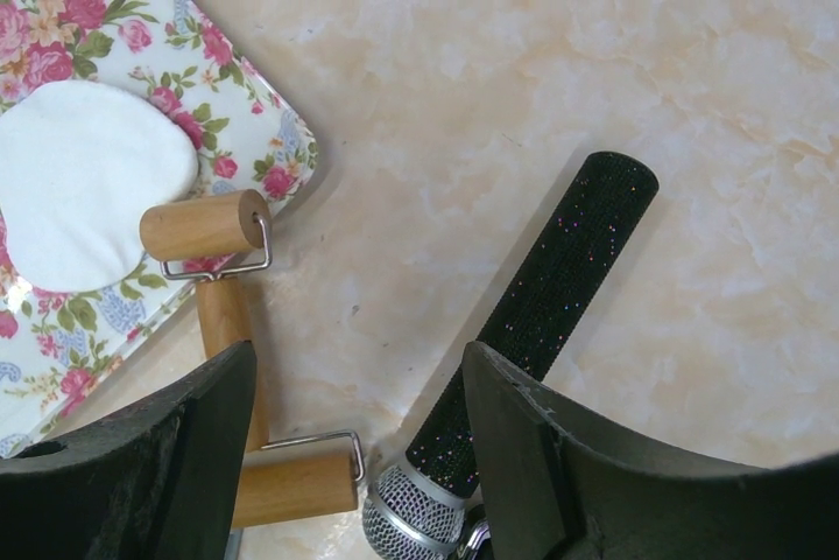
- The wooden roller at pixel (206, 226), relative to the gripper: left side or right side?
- left
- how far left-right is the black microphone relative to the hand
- right 27 mm
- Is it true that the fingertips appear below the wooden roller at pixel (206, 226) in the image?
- yes
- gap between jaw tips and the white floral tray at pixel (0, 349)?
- about 250 mm
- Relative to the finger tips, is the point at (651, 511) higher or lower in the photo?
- lower
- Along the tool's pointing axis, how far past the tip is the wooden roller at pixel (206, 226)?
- about 97 mm
